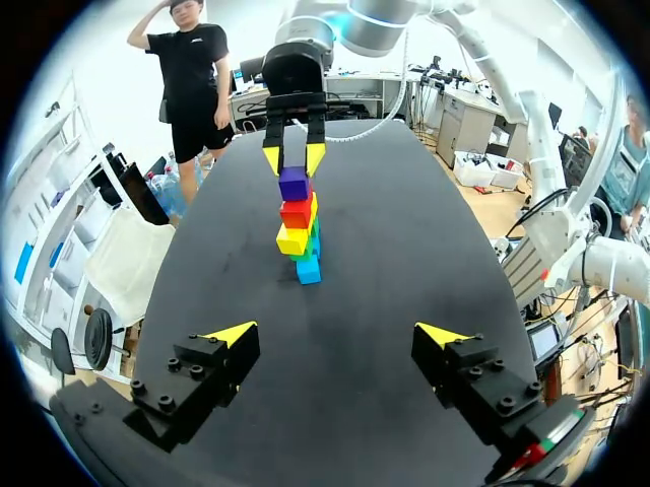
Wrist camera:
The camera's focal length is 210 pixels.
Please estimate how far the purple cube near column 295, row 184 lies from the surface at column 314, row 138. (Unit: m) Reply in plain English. Best guess: 0.060 m.
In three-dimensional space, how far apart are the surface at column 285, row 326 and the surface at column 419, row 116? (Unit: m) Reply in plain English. The distance is about 2.889 m.
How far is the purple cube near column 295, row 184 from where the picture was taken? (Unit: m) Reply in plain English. That's 0.228 m.
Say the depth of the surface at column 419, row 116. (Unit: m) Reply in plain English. Around 2.210 m.
